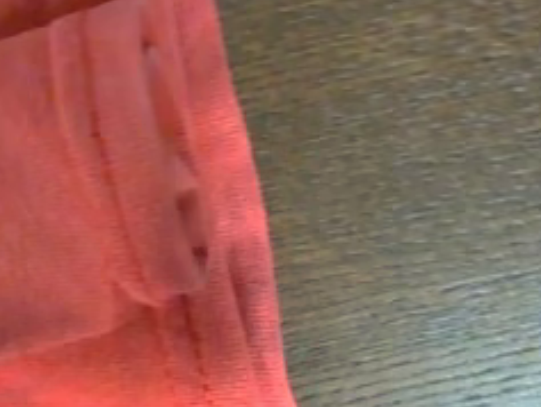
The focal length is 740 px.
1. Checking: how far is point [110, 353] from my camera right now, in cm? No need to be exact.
Roughly 13 cm
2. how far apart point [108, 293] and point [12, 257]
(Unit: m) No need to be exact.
Roughly 0.02 m
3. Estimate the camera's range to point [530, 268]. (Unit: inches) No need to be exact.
Roughly 5 in
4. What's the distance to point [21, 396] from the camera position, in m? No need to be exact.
Roughly 0.13 m
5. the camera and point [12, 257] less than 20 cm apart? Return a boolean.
True
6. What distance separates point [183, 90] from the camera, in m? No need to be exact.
Roughly 0.12 m
